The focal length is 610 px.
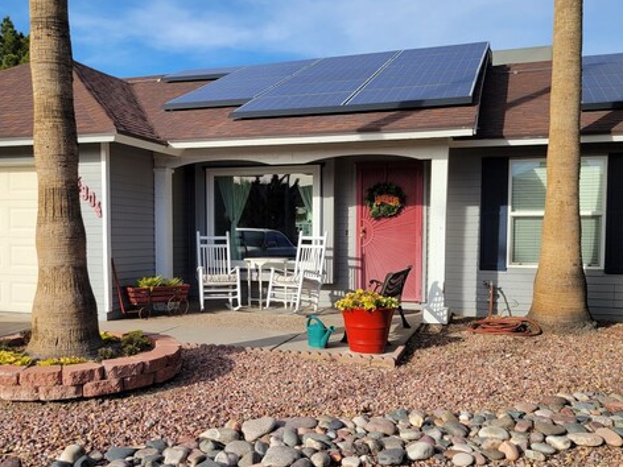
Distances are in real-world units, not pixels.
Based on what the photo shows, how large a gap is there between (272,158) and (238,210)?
1.62m

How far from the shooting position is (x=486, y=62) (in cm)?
1101

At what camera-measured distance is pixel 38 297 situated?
469cm

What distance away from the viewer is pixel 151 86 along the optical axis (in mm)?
11519

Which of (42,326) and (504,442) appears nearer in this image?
(504,442)

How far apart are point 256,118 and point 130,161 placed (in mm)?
1927

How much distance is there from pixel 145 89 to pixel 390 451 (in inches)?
370

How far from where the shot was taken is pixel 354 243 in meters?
9.44

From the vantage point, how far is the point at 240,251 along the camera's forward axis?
9.98 metres

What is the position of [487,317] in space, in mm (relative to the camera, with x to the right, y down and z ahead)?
(2282, 1096, 8122)

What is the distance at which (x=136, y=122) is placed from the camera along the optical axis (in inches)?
353

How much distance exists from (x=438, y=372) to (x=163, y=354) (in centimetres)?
245

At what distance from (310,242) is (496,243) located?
2.71 metres

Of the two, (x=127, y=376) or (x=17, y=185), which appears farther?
(x=17, y=185)

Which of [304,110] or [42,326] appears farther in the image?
[304,110]

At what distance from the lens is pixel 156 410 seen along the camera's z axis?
422 cm

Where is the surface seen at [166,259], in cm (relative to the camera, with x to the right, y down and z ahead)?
(-215, 38, 898)

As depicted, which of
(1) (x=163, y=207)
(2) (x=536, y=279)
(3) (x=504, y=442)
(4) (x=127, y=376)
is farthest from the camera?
(1) (x=163, y=207)

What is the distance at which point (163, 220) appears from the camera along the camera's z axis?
8972 millimetres

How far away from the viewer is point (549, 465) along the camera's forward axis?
11.7ft

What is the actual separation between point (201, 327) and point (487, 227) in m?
4.21

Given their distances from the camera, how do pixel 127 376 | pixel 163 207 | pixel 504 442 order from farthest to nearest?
pixel 163 207, pixel 127 376, pixel 504 442

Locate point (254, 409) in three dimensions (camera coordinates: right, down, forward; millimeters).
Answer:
(-412, 1265, 4324)
